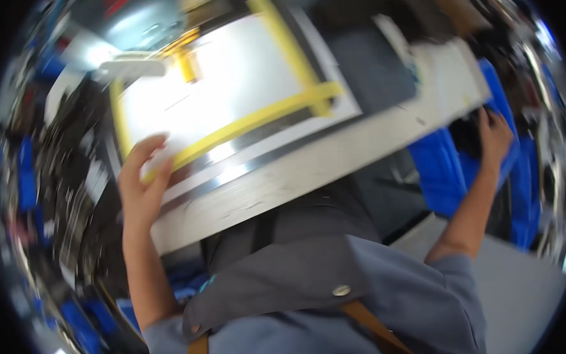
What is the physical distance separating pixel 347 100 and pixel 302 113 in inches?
3.00

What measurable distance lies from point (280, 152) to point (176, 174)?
0.571ft

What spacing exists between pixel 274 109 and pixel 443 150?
0.404 meters

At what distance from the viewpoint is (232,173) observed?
0.294 meters

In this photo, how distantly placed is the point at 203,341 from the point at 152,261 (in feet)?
0.489

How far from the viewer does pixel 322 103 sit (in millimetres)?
280

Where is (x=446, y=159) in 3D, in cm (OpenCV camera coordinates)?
(39.8, -4.5, 35.2)

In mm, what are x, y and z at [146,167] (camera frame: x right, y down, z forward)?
(-222, -16, 262)

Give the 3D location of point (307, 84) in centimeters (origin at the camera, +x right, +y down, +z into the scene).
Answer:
(3.8, -14.4, 27.8)

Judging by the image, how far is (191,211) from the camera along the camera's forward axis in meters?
0.298

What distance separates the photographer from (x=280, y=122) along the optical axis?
28.5 centimetres

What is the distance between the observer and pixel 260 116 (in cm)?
28.1

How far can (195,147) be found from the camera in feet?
0.924

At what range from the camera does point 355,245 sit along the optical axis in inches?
8.07

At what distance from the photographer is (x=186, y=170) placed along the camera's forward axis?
288mm

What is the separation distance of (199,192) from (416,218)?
4.087 feet

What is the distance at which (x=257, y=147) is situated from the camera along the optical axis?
290mm
